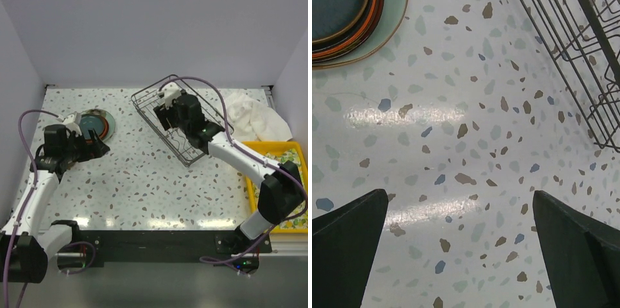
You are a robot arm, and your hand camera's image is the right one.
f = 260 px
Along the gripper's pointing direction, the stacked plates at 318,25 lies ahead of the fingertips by 127 mm.
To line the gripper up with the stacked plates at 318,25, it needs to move 113 mm left.
